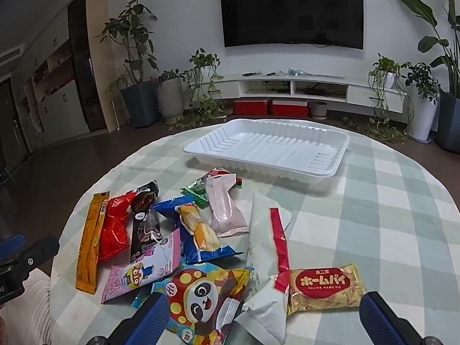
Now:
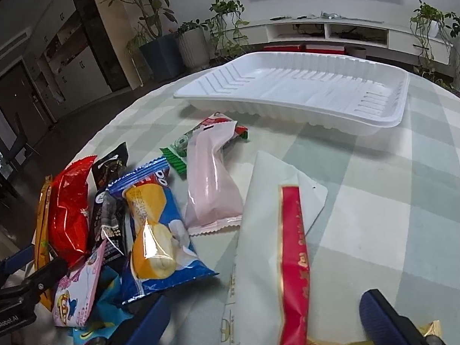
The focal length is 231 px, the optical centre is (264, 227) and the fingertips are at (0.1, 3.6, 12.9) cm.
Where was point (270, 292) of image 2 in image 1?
[270, 248]
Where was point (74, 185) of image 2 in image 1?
[123, 203]
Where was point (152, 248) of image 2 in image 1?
[207, 234]
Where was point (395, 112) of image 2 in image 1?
[332, 167]
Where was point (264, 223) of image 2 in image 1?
[263, 222]
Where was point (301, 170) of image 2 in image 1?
[278, 202]
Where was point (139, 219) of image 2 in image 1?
[194, 221]
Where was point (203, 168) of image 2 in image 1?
[221, 200]
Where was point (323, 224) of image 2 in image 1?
[290, 229]
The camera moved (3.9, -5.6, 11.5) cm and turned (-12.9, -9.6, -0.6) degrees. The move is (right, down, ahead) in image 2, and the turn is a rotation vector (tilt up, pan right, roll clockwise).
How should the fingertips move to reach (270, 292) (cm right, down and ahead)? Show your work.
In image 1: (270, 248)
Lens distortion: small
Without the rotation = (270, 248) rotated by (12.9, 9.6, 0.6) degrees = (310, 196)
Parallax in y = 196 - 292 = -96 px
Pixels from centre = 196 - 227 = -31 px
Depth = (focal length * move down - pixels from centre * move ahead) / parallax = (231 * (-5.6) - (-31) * 11.5) / (-96) = (-1293.6 - (-356.5)) / (-96) = -937.1 / (-96) = 9.8 cm
Right of the camera = (x - centre x) * depth / focal length = (270 - 264) * 9.8 / 231 = 0.3 cm
Down from the camera = (y - centre y) * depth / focal length = (292 - 227) * 9.8 / 231 = 2.8 cm
From the fingertips = (right, down, depth) - fingertips = (0.3, 2.8, 9.8) - (0.1, 3.6, 12.9) = (0.2, -0.8, -3.1) cm
Between the fingers? maybe
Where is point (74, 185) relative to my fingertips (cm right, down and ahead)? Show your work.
In image 1: (123, 203)
Lens distortion: too large to triangulate
Depth ≈ 16.0 cm
Right of the camera ≈ -17.8 cm
Down from the camera ≈ -4.0 cm
From the fingertips = (right, down, depth) - fingertips = (-17.8, -4.0, 16.0) - (0.1, 3.6, 12.9) = (-17.9, -7.6, 3.1) cm
Between the fingers? no
